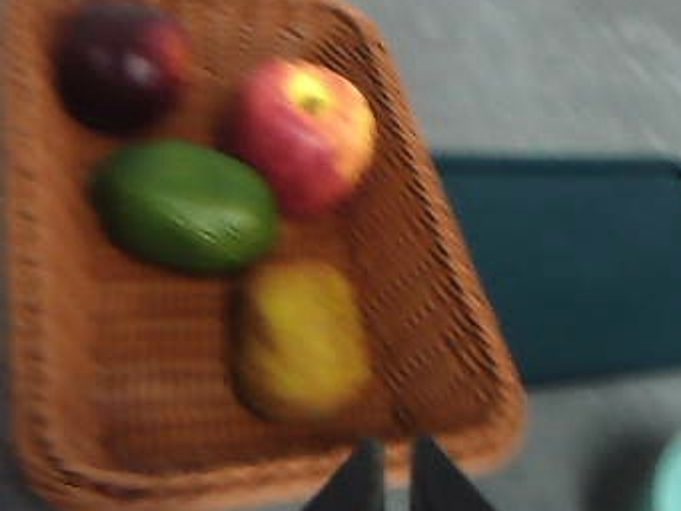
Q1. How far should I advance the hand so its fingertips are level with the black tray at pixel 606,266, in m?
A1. 0.398 m more.

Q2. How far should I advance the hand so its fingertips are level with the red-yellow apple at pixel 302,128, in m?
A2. 0.306 m more.

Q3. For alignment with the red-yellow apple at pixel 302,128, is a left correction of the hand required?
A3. Yes.

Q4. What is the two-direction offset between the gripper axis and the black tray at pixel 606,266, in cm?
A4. Aligning the claw with the black tray at pixel 606,266 in the gripper's own frame takes 12.3 cm right and 13.0 cm down.

